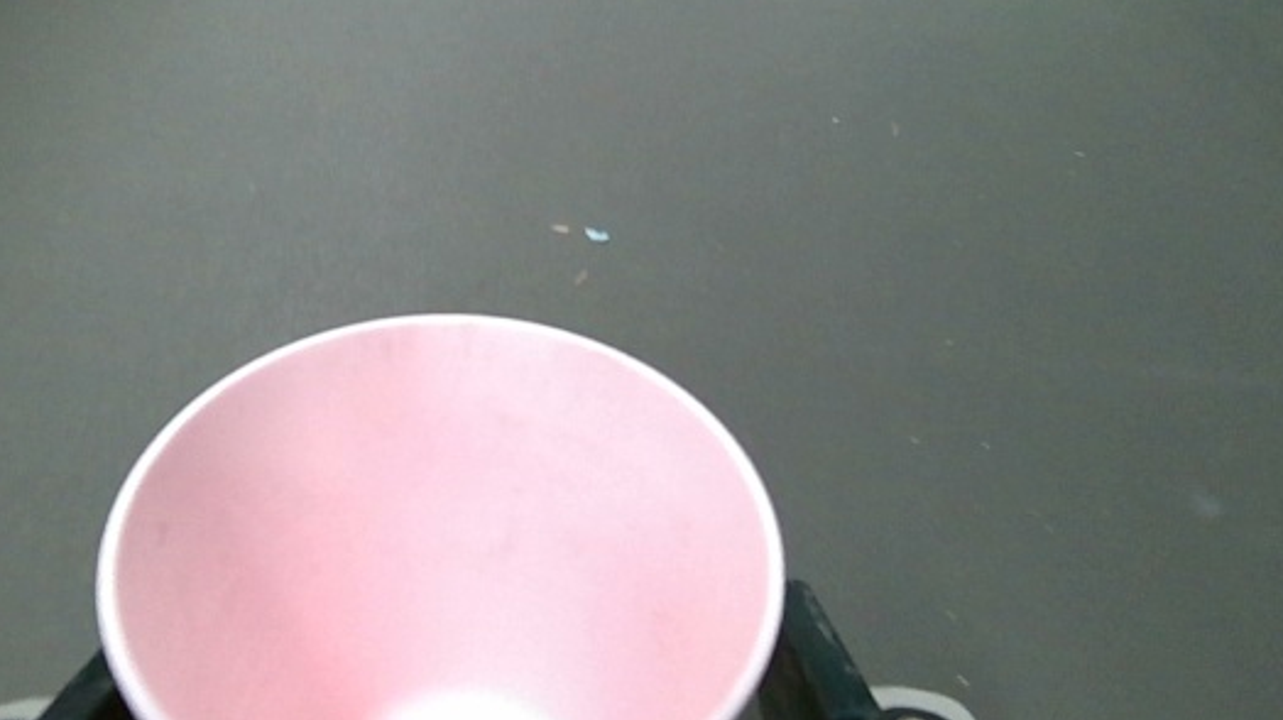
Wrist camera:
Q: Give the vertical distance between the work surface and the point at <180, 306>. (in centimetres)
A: 0.0
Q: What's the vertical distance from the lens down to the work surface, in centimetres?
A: 17.5
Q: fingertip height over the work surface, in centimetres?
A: 1.6
